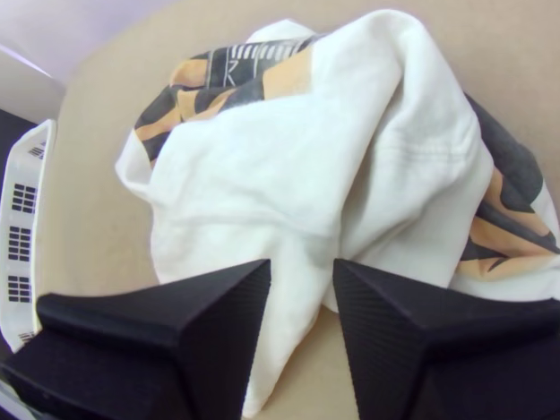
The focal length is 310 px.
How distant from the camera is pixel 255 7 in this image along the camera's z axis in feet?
0.99

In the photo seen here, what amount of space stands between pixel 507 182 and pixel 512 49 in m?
0.14

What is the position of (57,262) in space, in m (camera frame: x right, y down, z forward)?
(-0.368, 0.094, 0.407)

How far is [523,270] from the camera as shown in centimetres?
13.6

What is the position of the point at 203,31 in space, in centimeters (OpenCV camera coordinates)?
(-10.0, -22.1, 33.2)

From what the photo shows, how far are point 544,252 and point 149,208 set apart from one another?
1.150ft

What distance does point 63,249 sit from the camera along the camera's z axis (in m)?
0.40

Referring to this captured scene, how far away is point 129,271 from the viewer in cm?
31.7

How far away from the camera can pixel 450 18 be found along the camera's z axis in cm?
20.5

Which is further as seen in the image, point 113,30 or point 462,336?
point 113,30

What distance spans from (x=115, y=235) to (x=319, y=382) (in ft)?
0.92

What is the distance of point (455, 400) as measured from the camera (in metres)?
0.03

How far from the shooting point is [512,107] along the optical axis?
0.18 meters

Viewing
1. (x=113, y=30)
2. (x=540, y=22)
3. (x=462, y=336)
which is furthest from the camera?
(x=113, y=30)

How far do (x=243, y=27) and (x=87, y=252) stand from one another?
35.4cm

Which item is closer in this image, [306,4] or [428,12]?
[428,12]

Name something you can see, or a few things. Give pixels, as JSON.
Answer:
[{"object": "crumpled shirt", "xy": [251, 170]}]

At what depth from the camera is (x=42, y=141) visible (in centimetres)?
57.0
